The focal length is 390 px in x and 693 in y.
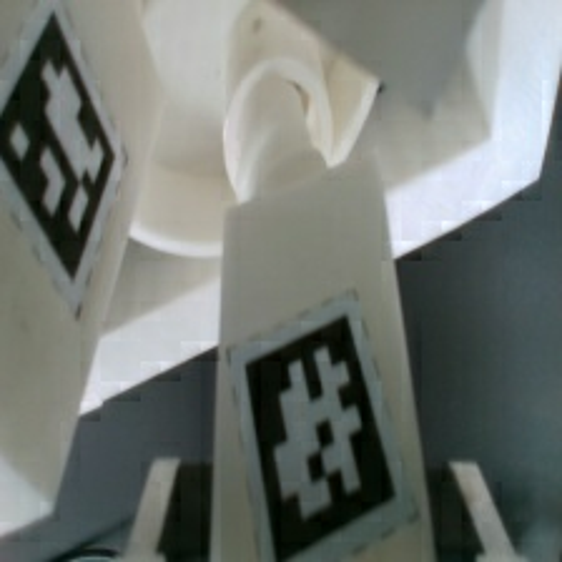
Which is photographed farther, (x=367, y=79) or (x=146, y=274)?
(x=146, y=274)

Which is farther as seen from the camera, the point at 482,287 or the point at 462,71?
the point at 482,287

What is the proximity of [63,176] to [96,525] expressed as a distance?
0.790ft

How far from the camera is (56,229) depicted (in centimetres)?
7.1

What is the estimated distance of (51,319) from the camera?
69mm

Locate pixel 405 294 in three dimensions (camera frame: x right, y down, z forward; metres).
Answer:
(0.063, 0.005, 0.208)

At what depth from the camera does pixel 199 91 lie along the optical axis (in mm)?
130

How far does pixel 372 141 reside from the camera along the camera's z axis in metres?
0.14

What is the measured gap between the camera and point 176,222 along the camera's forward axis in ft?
0.42

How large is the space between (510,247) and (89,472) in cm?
24.8

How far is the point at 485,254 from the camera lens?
202 millimetres

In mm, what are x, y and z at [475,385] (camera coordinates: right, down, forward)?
(123, 40, 258)

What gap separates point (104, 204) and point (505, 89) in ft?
0.37

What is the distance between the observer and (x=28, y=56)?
0.07 meters

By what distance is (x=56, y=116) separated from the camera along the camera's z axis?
72mm

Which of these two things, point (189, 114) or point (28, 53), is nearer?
point (28, 53)

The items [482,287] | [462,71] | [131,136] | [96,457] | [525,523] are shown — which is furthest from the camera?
[525,523]

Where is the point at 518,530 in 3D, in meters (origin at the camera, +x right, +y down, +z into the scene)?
(0.231, 0.142, 0.393)

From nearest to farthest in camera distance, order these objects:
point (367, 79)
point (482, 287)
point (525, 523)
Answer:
point (367, 79) < point (482, 287) < point (525, 523)

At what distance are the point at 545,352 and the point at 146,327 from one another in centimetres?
24.1

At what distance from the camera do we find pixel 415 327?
0.726ft

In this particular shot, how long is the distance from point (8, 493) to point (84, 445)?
0.18 metres
